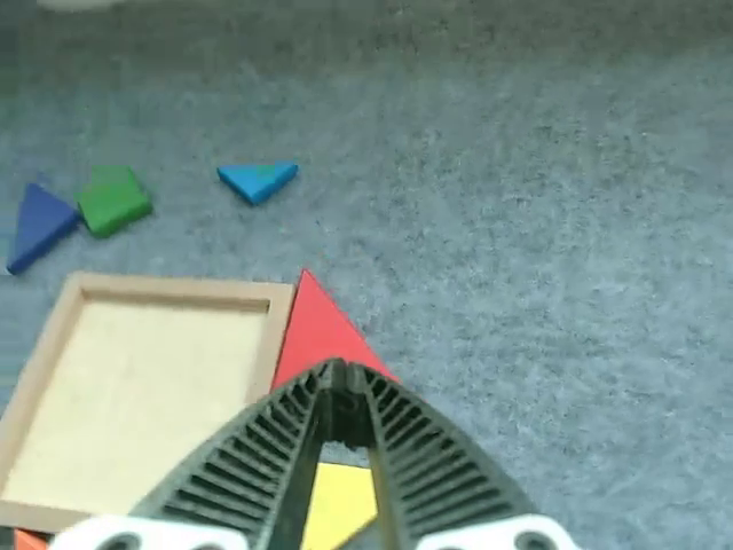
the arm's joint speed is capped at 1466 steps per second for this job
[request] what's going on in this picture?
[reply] a black ribbed gripper is over a grey carpet-like surface with a shallow wooden tray and several colourful flat puzzle-like pieces scattered around it.
[request] Could you estimate how far the red triangle seen at column 316, row 331 is from the camera?
[reply] Approximately 243 mm.
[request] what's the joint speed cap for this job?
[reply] 1466 steps per second
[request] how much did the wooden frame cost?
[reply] can't tell from the photo
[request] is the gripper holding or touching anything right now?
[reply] doesn't look like it's holding anything, can't be sure about touching
